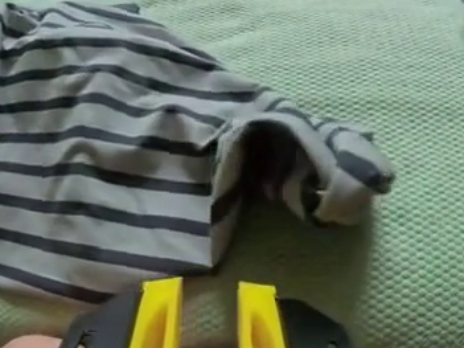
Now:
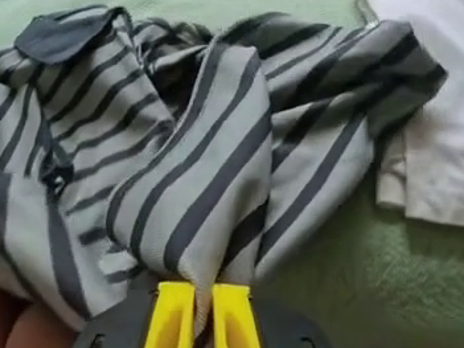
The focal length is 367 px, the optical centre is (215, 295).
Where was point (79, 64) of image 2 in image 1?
moved
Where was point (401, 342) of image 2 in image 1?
out of view
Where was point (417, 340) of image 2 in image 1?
out of view
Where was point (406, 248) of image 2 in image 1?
out of view
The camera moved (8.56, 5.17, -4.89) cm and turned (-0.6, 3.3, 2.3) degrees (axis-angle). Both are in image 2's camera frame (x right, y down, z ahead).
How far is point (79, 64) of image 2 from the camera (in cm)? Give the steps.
Match in image 1: it moved, so can't triangulate
Estimated depth ~ 34.3 cm
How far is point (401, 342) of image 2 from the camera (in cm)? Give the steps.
Match in image 1: out of view, so can't triangulate
Estimated depth ~ 32.8 cm
